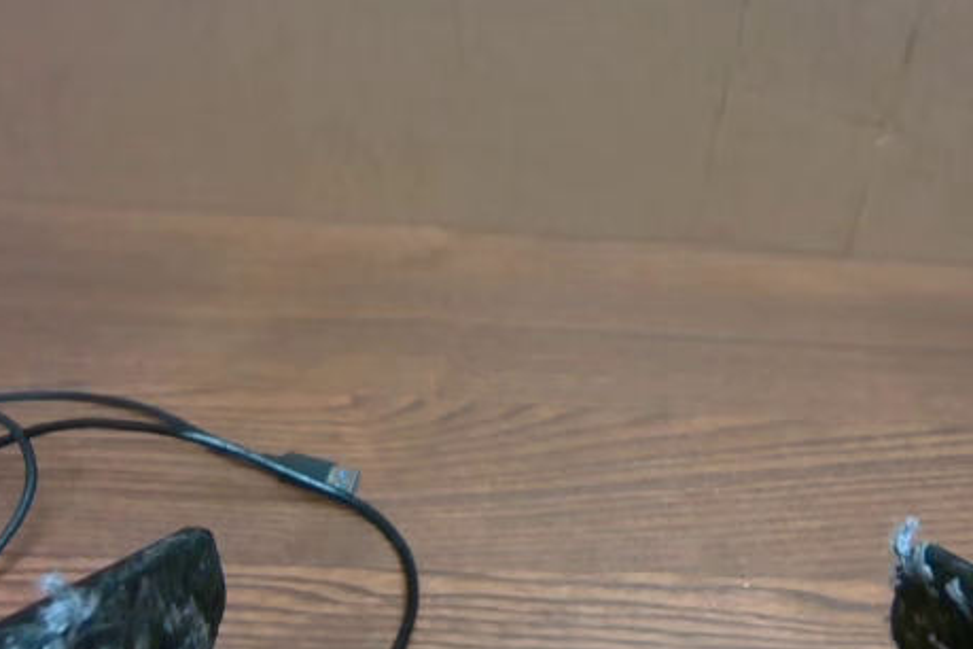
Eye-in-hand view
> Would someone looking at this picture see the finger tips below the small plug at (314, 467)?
yes
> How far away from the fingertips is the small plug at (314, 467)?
27.0 centimetres
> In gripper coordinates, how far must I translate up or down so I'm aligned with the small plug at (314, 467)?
down 13.5 centimetres
